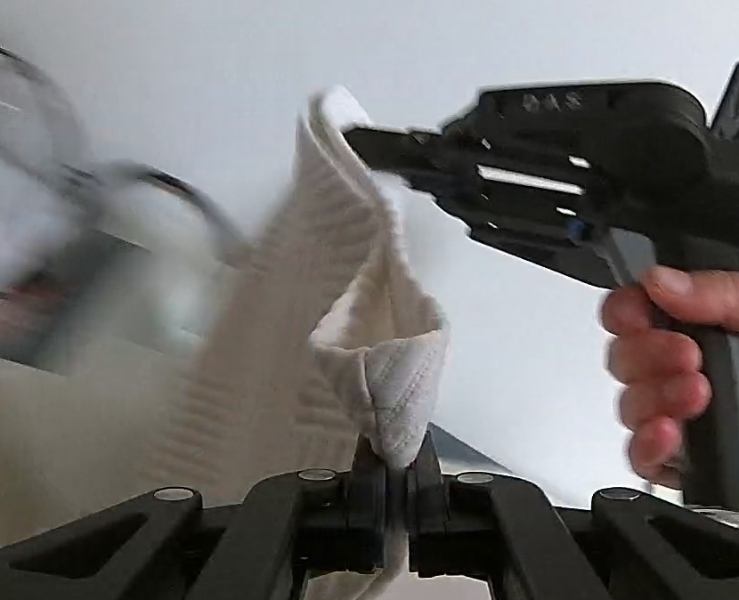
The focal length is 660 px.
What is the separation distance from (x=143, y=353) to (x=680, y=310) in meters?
0.311

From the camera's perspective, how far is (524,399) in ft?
1.955

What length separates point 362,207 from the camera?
6.84 inches

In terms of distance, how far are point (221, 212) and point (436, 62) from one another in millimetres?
208

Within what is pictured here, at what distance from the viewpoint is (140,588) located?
72 mm

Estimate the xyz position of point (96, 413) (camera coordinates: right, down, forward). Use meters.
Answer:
(-0.150, 0.062, 0.340)

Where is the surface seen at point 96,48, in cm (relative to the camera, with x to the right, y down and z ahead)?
(-22.0, -19.9, 47.4)

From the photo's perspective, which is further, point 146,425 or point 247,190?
point 247,190

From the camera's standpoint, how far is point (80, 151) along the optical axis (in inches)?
19.48

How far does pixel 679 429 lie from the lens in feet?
0.681

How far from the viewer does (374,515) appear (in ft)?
0.337

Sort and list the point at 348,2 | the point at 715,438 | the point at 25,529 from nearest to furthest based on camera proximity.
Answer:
the point at 715,438 < the point at 25,529 < the point at 348,2

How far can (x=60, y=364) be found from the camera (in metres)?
0.345

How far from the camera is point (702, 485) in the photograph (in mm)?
196

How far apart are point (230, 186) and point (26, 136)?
16.9cm

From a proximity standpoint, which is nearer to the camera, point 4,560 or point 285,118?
point 4,560

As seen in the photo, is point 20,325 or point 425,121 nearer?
point 20,325

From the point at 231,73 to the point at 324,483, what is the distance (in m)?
0.440

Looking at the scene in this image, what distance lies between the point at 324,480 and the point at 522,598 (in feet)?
0.147

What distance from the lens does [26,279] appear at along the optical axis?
1.207 ft

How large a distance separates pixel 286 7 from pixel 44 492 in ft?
1.213

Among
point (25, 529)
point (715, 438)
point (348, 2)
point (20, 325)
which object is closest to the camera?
point (715, 438)

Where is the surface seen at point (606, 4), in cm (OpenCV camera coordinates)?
(17.8, -22.4, 44.5)
